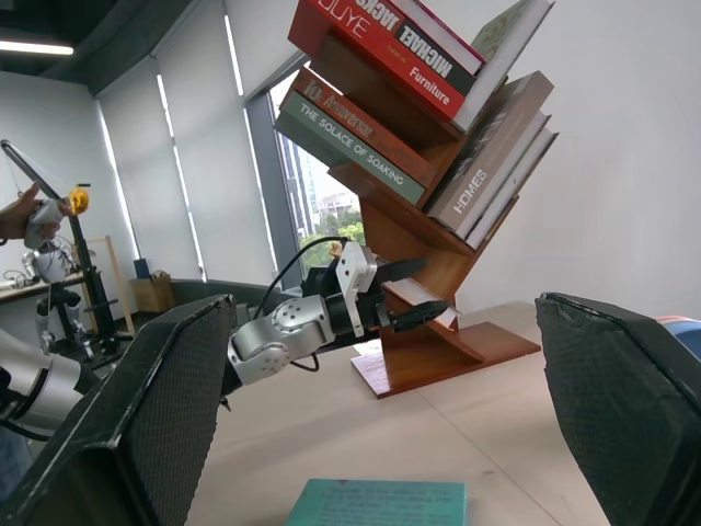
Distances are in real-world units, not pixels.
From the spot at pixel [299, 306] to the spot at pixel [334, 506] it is 19.5 cm.
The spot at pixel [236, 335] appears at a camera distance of 45.9 cm.
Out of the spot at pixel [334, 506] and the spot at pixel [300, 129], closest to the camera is the spot at pixel [334, 506].
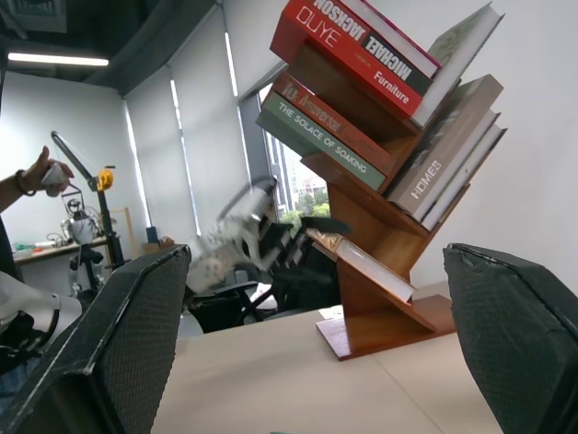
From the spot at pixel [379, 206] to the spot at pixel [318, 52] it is 25.9 cm.
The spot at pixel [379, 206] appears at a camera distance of 60.7 cm.
